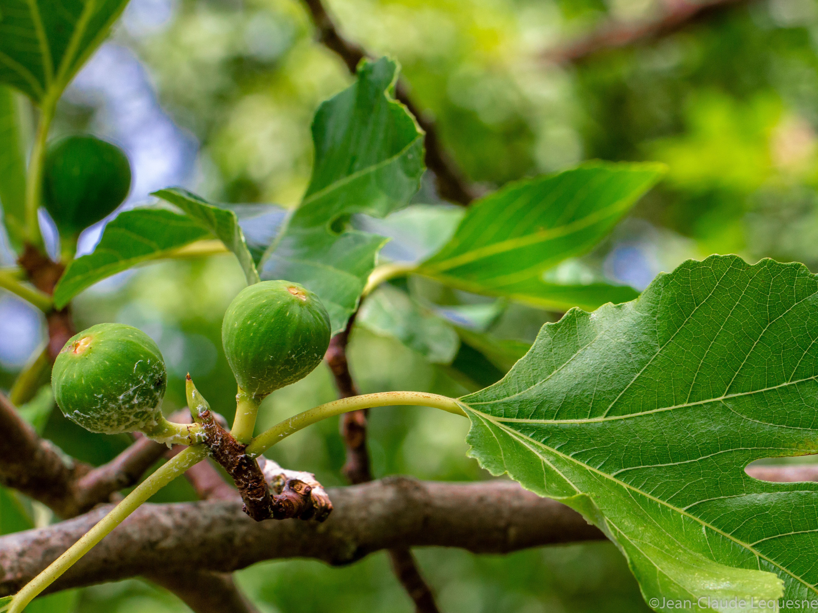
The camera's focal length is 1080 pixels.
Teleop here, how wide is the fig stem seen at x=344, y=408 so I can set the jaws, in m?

0.004 meters

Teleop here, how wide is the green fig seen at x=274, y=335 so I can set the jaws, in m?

0.031 meters

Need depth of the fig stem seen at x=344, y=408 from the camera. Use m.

0.288 meters

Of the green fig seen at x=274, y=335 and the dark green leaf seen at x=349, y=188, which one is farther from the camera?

The dark green leaf

